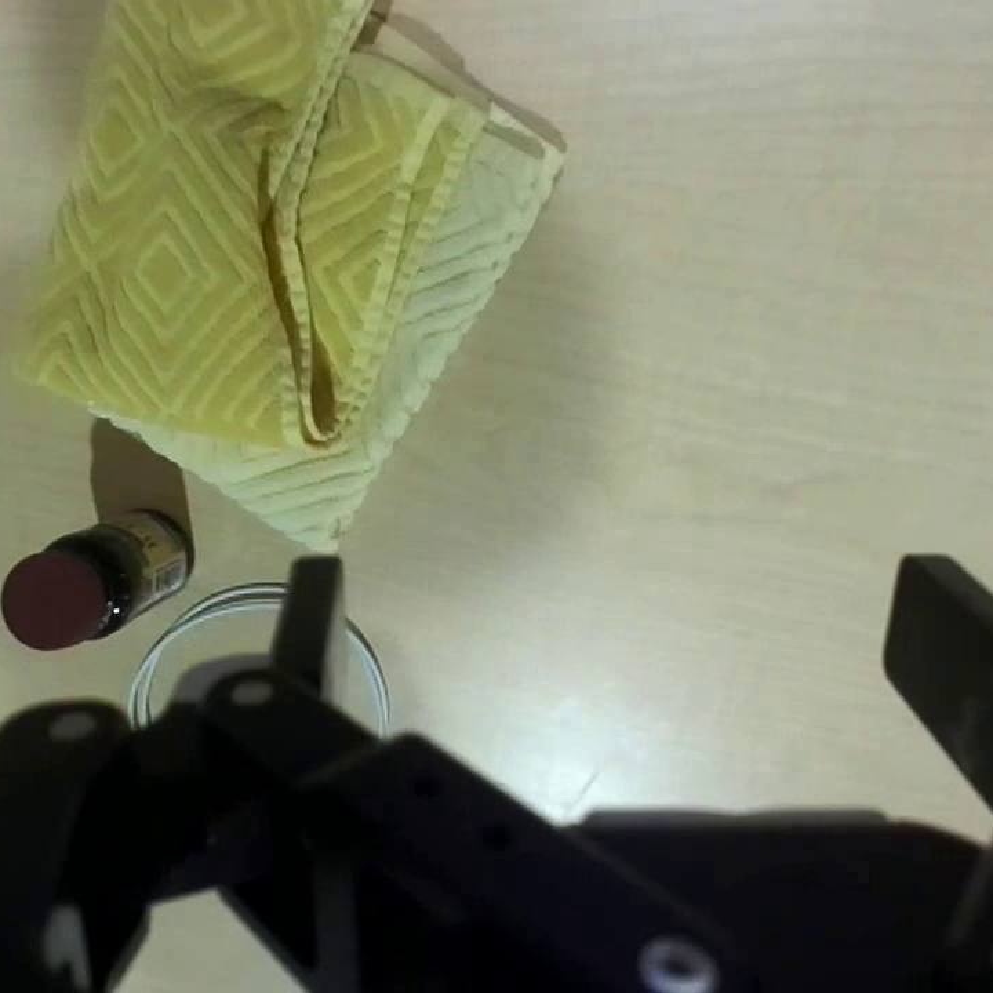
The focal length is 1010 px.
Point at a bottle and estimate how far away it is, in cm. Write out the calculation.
Location: (112, 570)
Edge pixels: (73, 533), (121, 628)
Size in pixels = √((121 - 73)² + (628 - 533)²) = 106 px
Real size ≈ 4.5 cm
Distance = focal length · real size / size in pixels = 1010 · 4.5 / 106 = 42.9 cm
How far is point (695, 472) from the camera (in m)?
0.444
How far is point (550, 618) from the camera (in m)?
0.467
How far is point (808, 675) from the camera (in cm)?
45.0
